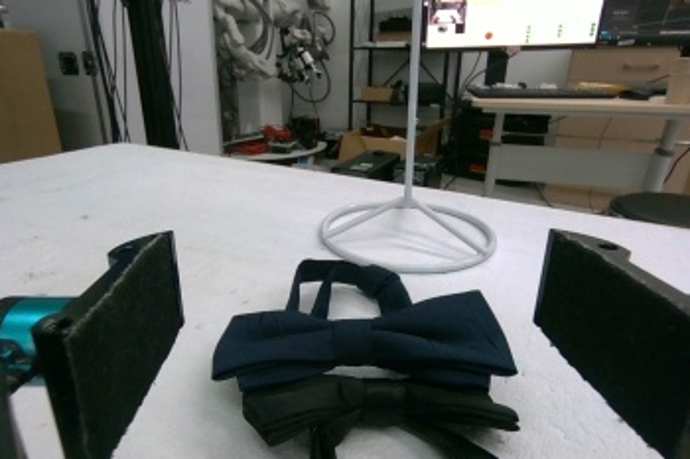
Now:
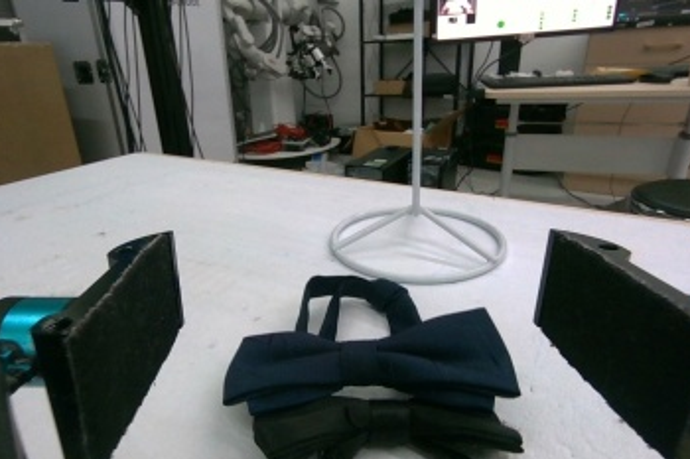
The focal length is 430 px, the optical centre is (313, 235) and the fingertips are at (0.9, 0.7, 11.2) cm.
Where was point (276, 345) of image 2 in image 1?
[267, 323]
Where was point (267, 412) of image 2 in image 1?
[257, 388]
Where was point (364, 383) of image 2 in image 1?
[357, 362]
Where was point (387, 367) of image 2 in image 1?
[381, 345]
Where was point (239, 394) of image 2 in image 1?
[228, 370]
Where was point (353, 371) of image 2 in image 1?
[346, 348]
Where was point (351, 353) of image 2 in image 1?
[345, 331]
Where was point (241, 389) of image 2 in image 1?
[230, 363]
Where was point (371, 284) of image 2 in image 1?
[363, 270]
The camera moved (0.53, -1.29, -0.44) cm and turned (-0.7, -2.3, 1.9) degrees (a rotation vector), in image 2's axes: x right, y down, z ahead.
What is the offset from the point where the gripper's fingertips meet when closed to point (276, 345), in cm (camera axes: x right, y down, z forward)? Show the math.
In image 1: (267, 323)
Lens distortion: small
Corrected for the turn = (267, 323) rotated by (0.7, 2.3, -1.9) degrees = (287, 318)
Shift in y = 318 - 345 = -27 px
Pixels from centre = 318 - 235 = 83 px
Depth = (focal length * move down - pixels from centre * move ahead) / shift = (430 * (-1.29) - 83 * (-0.44)) / (-27) = (-554.7 - (-36.52)) / (-27) = -518.18 / (-27) = 19.2 cm
Right of the camera = (x - centre x) * depth / focal length = (276 - 313) * 19.2 / 430 = -1.7 cm
Down from the camera = (y - centre y) * depth / focal length = (345 - 235) * 19.2 / 430 = 4.9 cm
Offset = (right, down, depth) - fingertips = (-1.7, 4.9, 19.2) - (0.9, 0.7, 11.2) = (-2.6, 4.2, 8.0) cm
Between the fingers? no
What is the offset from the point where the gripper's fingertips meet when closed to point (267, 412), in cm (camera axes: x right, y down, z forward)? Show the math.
In image 1: (257, 388)
Lens distortion: small
Corrected for the turn = (257, 388) rotated by (0.7, 2.3, -1.9) degrees = (280, 383)
Shift in y = 383 - 412 = -29 px
Pixels from centre = 383 - 235 = 148 px
Depth = (focal length * move down - pixels from centre * move ahead) / shift = (430 * (-1.29) - 148 * (-0.44)) / (-29) = (-554.7 - (-65.12)) / (-29) = -489.58 / (-29) = 16.9 cm
Right of the camera = (x - centre x) * depth / focal length = (267 - 313) * 16.9 / 430 = -1.8 cm
Down from the camera = (y - centre y) * depth / focal length = (412 - 235) * 16.9 / 430 = 7.0 cm
Offset = (right, down, depth) - fingertips = (-1.8, 7.0, 16.9) - (0.9, 0.7, 11.2) = (-2.7, 6.3, 5.7) cm
Between the fingers? no
